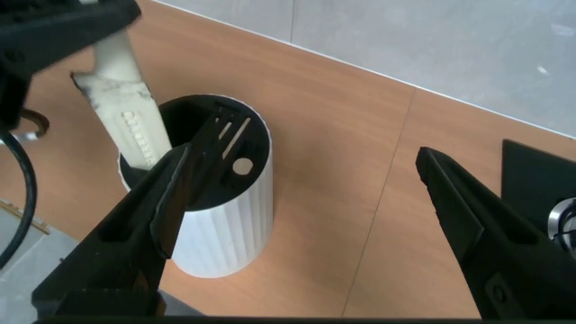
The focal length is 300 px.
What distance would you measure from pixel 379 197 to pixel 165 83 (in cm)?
52.4

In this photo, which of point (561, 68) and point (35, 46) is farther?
point (561, 68)

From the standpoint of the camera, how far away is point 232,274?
0.412 metres

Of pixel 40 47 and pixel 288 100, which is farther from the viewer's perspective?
pixel 288 100

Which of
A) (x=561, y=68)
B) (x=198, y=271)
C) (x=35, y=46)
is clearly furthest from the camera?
(x=561, y=68)

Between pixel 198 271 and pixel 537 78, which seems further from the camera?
pixel 537 78

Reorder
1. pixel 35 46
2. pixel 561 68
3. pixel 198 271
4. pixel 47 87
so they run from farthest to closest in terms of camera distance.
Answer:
1. pixel 47 87
2. pixel 561 68
3. pixel 198 271
4. pixel 35 46

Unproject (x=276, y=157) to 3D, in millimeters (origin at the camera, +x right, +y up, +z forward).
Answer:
(-16, 7, 547)

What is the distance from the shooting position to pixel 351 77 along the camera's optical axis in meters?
0.658

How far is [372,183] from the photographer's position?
527mm

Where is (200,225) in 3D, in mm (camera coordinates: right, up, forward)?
(-82, -62, 283)

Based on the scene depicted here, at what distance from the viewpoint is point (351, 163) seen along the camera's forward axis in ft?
1.809

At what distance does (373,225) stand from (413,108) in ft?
0.954

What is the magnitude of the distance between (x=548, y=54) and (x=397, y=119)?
262mm

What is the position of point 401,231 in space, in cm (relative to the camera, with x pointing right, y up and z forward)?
(18.7, -11.3, 47.0)

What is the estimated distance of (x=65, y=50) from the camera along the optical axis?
161 mm

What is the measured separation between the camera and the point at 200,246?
0.318m

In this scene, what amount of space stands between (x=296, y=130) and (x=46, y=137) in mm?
476

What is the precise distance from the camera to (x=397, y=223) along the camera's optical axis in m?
0.478

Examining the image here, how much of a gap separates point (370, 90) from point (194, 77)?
1.316ft

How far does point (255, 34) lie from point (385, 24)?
1.062ft

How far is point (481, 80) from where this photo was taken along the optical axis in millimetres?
573

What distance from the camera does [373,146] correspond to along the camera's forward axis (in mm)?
581
